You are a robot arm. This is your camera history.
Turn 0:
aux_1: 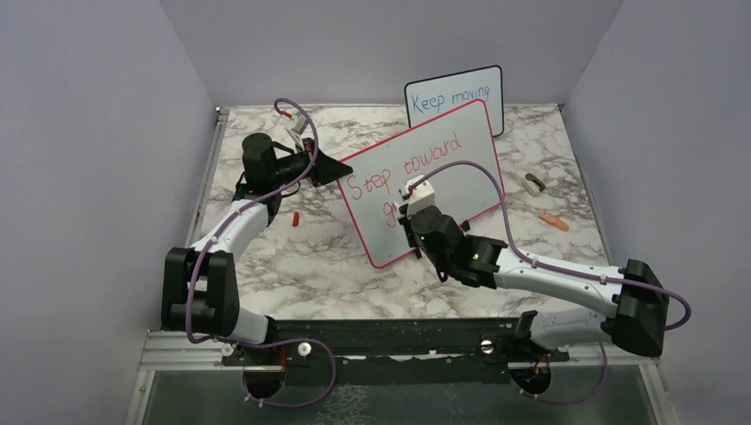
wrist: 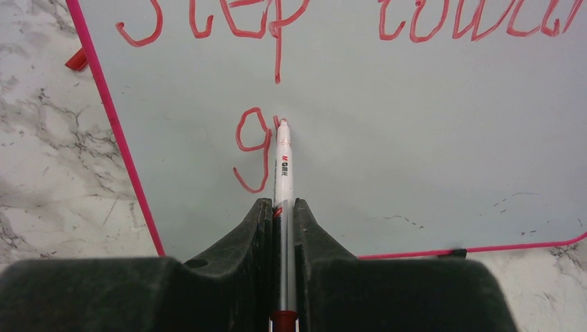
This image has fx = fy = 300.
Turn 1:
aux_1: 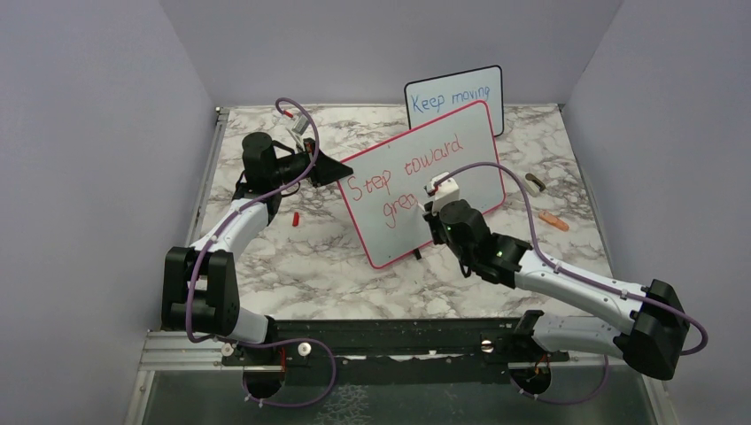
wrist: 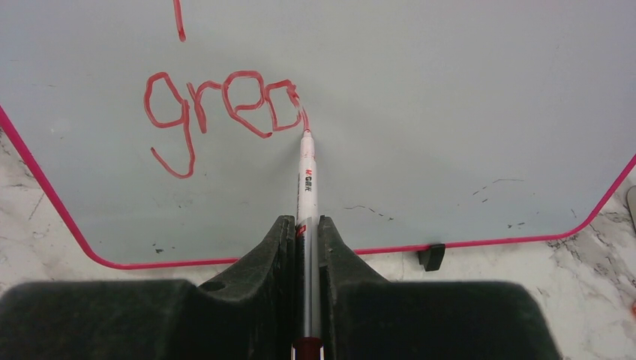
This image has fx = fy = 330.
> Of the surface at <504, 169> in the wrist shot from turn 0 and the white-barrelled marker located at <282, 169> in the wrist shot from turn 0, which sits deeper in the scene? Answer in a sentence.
Of the surface at <504, 169> in the wrist shot from turn 0 and the white-barrelled marker located at <282, 169> in the wrist shot from turn 0, the one farther from the camera is the surface at <504, 169> in the wrist shot from turn 0.
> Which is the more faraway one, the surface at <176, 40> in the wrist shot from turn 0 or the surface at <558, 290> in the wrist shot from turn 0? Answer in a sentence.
Of the two, the surface at <176, 40> in the wrist shot from turn 0 and the surface at <558, 290> in the wrist shot from turn 0, the farther is the surface at <558, 290> in the wrist shot from turn 0.
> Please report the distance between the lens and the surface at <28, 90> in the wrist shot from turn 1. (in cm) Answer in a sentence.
The surface at <28, 90> in the wrist shot from turn 1 is at a depth of 16.5 cm.
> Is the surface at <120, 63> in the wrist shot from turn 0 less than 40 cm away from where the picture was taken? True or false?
true
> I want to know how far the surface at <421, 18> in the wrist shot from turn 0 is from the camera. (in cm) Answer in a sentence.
The depth at the surface at <421, 18> in the wrist shot from turn 0 is 16.9 cm.
